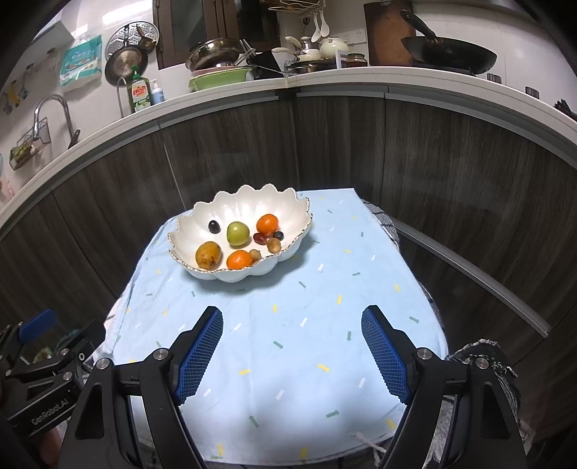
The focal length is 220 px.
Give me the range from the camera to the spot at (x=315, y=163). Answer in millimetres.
It's roughly 720 millimetres from the lens.
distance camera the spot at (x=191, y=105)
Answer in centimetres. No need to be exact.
It's about 47 centimetres away.
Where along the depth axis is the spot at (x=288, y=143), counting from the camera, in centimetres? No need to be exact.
Approximately 74 centimetres.
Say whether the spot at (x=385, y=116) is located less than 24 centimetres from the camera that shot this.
No
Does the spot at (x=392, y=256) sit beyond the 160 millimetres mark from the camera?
Yes
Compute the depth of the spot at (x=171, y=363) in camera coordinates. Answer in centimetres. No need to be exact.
Maybe 7 centimetres.
